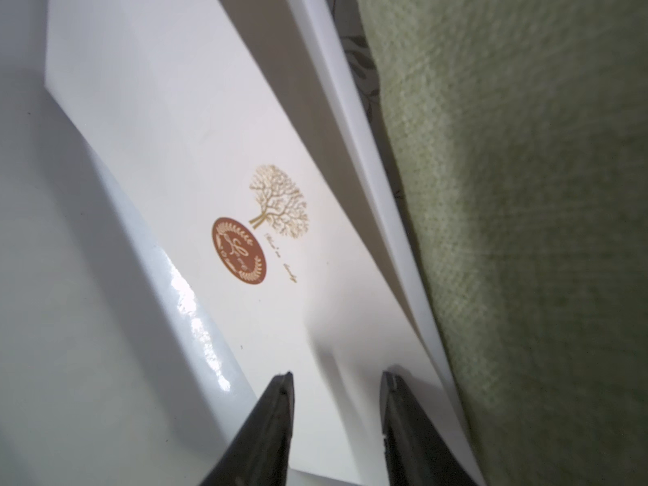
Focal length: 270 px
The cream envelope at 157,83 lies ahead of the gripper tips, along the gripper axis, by 45 mm.
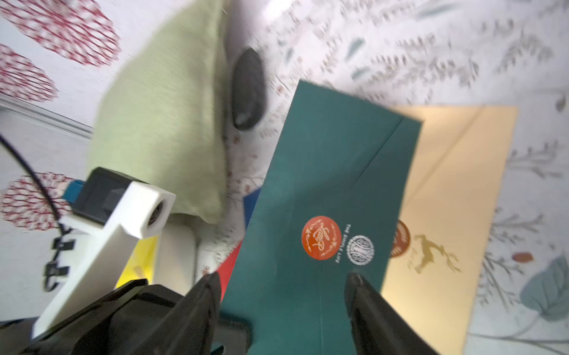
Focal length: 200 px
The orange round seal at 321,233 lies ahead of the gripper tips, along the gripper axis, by 45 mm.
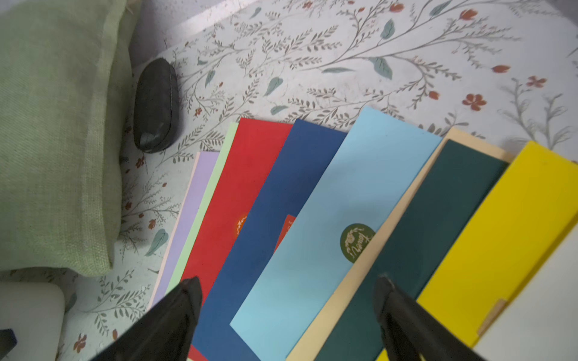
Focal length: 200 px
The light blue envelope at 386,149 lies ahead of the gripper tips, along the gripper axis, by 116 mm.
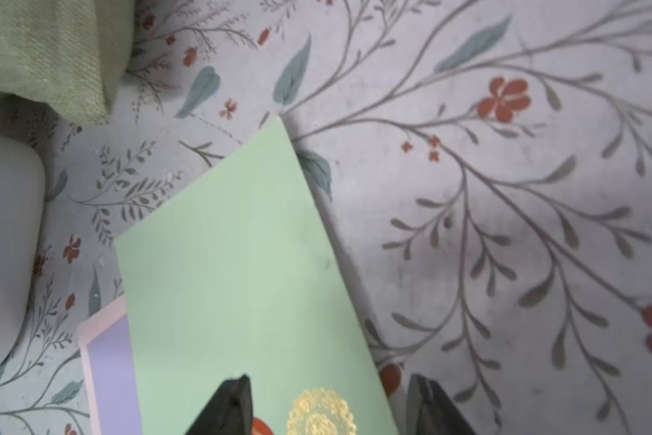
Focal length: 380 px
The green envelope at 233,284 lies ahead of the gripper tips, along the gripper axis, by 65 mm.
